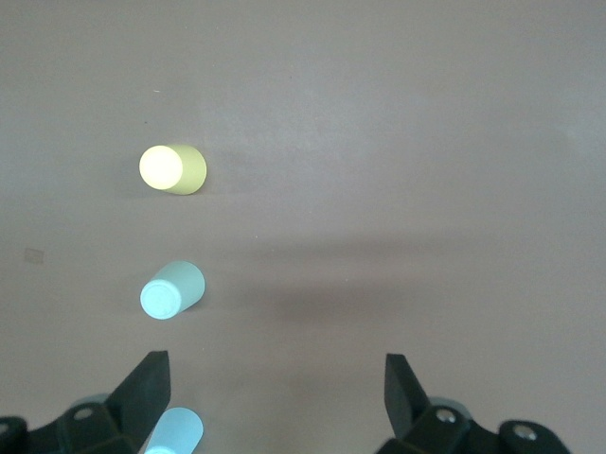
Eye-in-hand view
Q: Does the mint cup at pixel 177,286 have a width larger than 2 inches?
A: Yes
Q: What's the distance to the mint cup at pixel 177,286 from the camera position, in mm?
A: Roughly 498 millimeters
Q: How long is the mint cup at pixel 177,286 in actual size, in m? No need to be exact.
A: Roughly 0.10 meters
